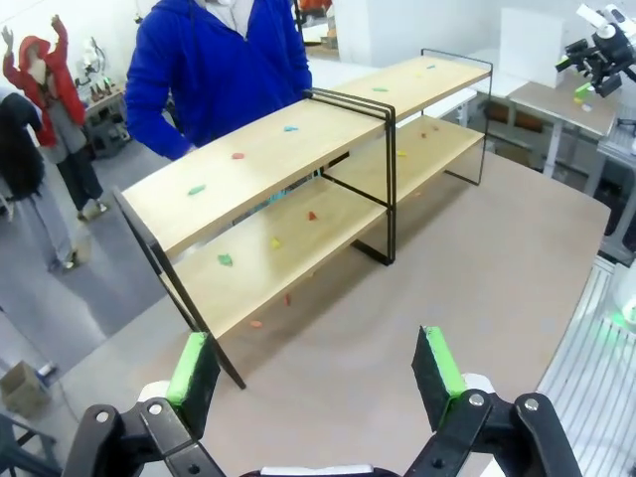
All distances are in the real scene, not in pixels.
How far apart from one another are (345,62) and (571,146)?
6.669 feet

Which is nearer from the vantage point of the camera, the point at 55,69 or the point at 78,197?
the point at 55,69

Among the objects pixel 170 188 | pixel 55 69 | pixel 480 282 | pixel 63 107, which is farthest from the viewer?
pixel 63 107

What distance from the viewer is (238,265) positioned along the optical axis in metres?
0.612

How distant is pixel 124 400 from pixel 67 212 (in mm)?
2328

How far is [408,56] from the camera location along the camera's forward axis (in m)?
2.130

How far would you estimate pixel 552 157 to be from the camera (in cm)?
175.3

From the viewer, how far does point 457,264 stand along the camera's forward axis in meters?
0.761

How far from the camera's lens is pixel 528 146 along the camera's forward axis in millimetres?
2740

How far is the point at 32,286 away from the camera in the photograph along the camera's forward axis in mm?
2248

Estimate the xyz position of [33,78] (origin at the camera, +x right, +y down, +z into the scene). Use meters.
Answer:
(-1.948, -1.131, 1.693)

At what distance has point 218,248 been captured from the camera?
2.149 feet

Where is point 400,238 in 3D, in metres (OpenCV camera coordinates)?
(0.192, -0.016, 0.844)

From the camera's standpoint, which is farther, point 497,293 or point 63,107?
point 63,107

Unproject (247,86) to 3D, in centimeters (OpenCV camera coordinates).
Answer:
(-20.4, -44.6, 94.4)

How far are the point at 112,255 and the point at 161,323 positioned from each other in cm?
88.8

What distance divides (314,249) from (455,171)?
61.8cm

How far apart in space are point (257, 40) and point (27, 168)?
190.7 centimetres

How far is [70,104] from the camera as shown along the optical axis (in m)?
2.103

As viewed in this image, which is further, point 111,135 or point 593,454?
point 111,135

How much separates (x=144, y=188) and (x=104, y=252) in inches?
94.66

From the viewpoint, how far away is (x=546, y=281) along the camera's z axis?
2.250ft

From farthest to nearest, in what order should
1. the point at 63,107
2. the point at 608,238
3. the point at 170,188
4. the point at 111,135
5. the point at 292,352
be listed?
1. the point at 111,135
2. the point at 63,107
3. the point at 608,238
4. the point at 292,352
5. the point at 170,188
